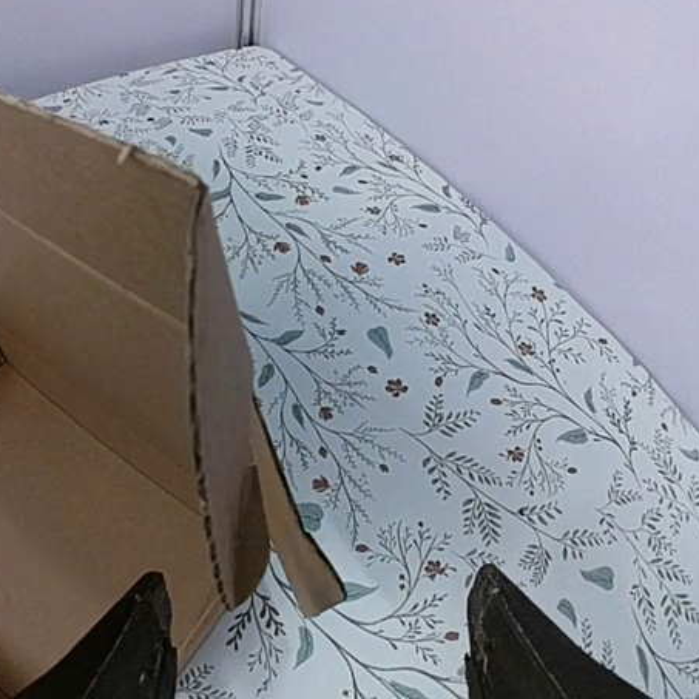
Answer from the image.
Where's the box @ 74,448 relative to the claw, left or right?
left
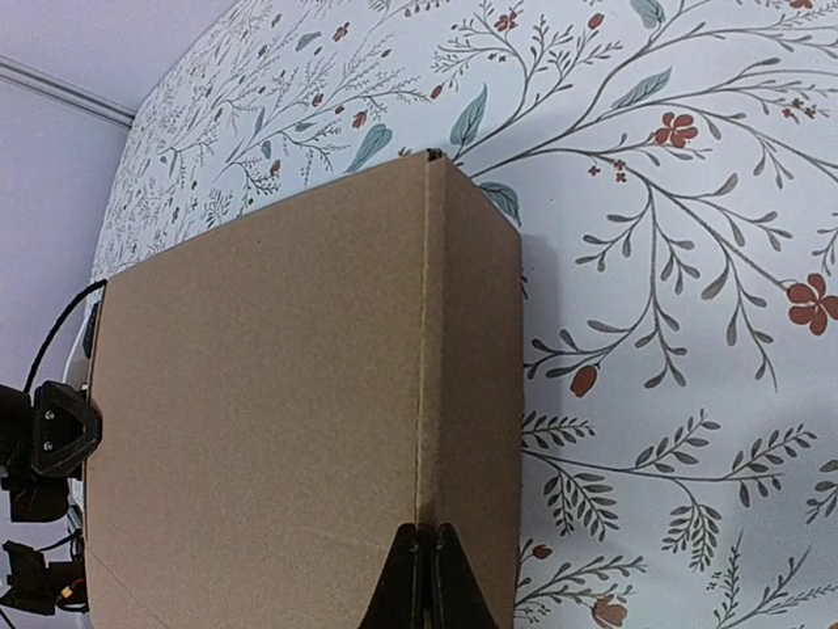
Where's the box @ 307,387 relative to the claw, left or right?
left
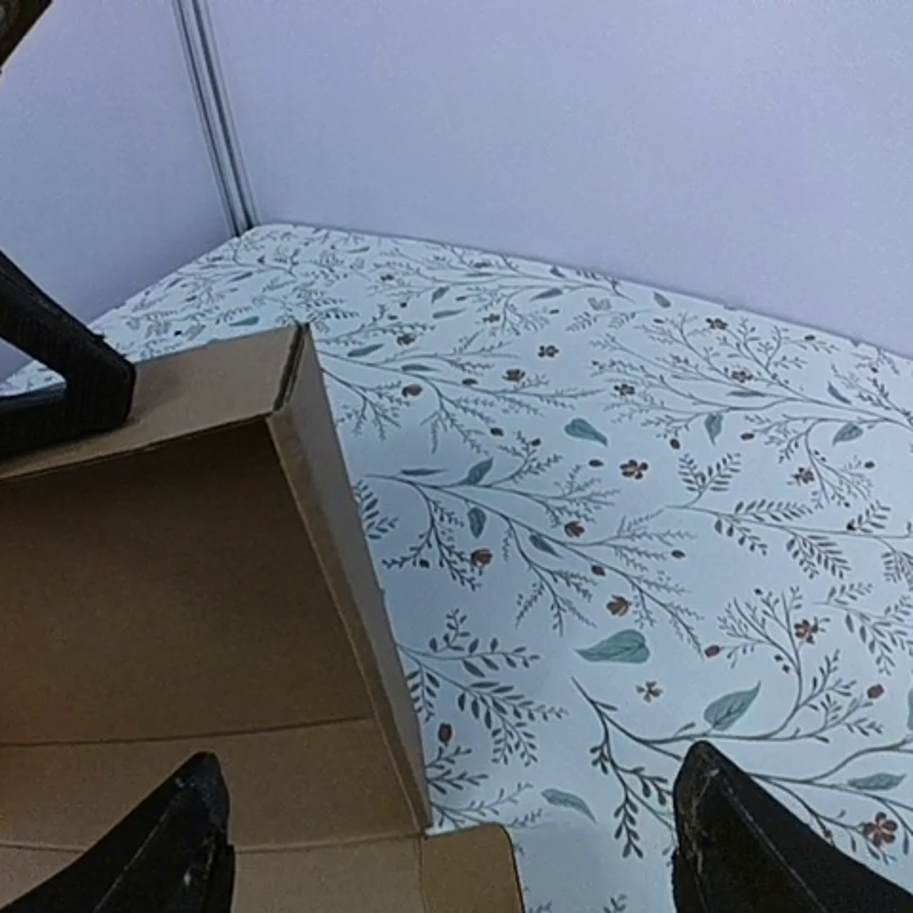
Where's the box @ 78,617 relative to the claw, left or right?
left
